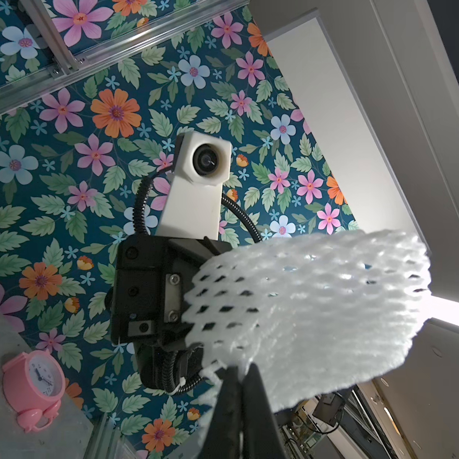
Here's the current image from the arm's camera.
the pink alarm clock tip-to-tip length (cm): 14
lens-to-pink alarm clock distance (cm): 49
